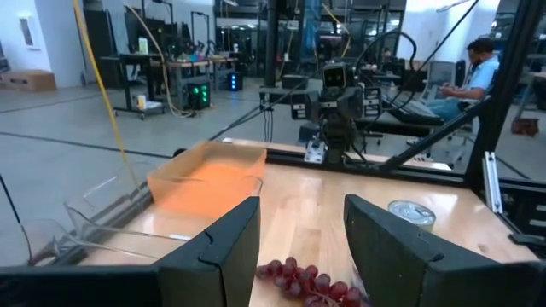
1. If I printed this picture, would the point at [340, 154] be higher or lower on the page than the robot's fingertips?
higher
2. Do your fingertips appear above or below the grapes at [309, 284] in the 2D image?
above
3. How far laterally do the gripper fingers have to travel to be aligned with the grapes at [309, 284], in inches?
1.3 inches to the right
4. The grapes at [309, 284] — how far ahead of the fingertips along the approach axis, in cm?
18.0 centimeters
